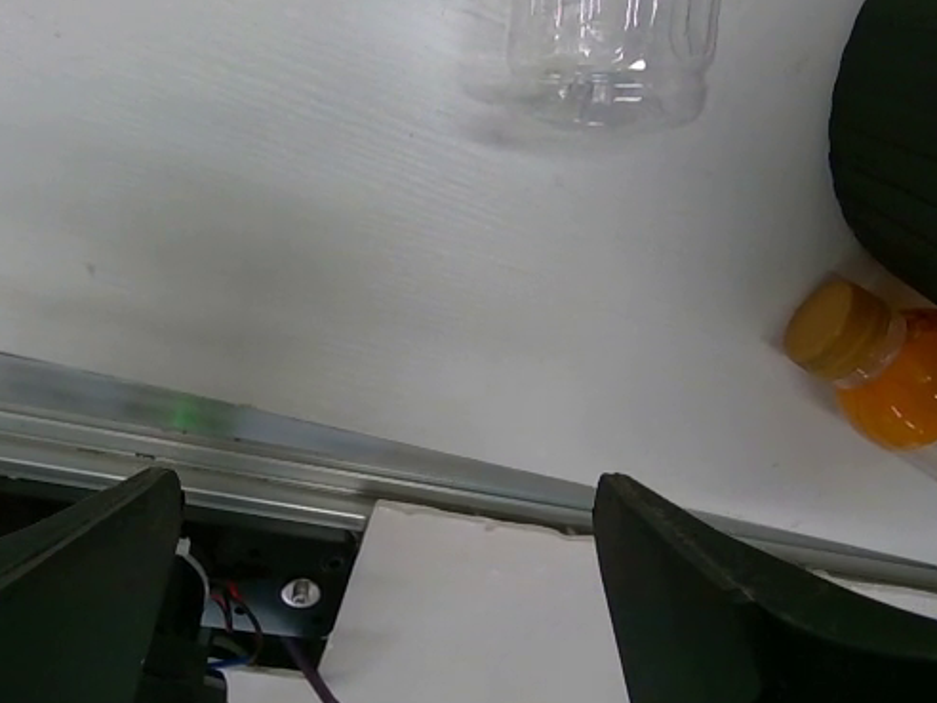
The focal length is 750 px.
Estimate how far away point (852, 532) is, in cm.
40.7
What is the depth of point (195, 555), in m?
0.35
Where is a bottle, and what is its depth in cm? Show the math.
Pixel: (612, 20)
Opposite edges: (511, 33), (715, 33)
Apparent span = 715 - 511 = 204 px
Actual span: about 6.7 cm
Distance from the camera = focal length * actual span / apparent span = 750 * 6.7 / 204 = 24.6 cm
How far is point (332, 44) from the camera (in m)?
0.26
